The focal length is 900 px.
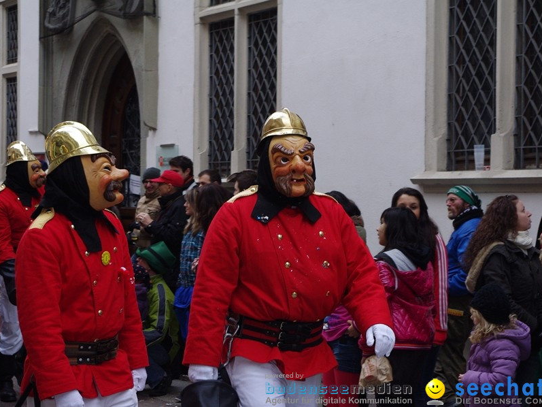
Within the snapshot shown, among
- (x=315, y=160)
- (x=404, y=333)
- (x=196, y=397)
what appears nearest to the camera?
(x=196, y=397)

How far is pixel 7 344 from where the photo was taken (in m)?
7.52

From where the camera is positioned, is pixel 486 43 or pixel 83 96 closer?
pixel 486 43

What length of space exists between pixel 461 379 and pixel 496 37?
374 centimetres

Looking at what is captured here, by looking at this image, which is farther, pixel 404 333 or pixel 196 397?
pixel 404 333

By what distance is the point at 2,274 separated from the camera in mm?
7575

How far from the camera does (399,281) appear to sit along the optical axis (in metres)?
5.70

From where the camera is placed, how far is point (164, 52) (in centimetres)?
1221

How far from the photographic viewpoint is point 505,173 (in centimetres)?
775

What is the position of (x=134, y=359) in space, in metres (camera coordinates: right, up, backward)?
(-0.66, -0.76, -4.38)

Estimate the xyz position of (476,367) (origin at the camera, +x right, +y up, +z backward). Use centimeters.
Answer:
(125, -100, -547)

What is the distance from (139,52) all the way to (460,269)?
6.84m

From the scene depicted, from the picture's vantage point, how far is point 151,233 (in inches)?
313

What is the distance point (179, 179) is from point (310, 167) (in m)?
4.26

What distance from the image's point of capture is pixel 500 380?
532 cm

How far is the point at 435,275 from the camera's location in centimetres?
625

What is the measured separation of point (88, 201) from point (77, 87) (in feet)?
34.1

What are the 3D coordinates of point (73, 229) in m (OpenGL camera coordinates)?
(-0.91, -0.12, -4.17)

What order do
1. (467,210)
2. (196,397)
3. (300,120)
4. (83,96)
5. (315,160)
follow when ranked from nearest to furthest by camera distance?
(196,397), (300,120), (467,210), (315,160), (83,96)

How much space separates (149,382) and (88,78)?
771 cm

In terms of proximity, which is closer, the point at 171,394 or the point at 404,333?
the point at 404,333

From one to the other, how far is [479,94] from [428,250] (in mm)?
2960

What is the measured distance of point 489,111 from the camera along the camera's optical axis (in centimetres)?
821
